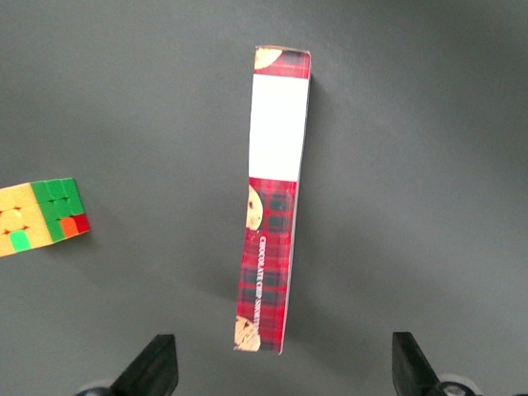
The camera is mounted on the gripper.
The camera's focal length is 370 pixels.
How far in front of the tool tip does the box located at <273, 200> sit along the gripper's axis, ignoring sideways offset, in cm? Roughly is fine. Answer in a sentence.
The gripper's remaining advance to be level with the box located at <273, 200> is 12 cm.

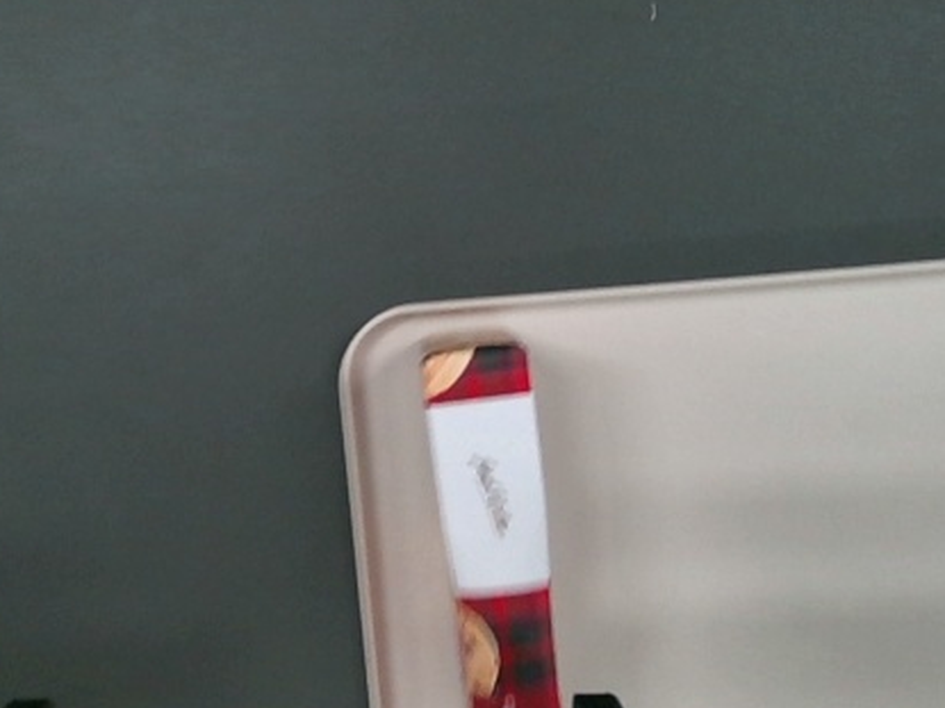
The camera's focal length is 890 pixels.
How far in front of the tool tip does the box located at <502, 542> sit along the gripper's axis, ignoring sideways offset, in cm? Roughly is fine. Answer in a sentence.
The gripper's remaining advance to be level with the box located at <502, 542> is 17 cm.

